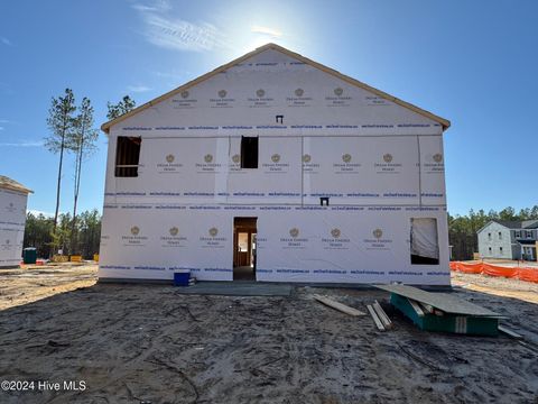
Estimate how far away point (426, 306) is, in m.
5.941
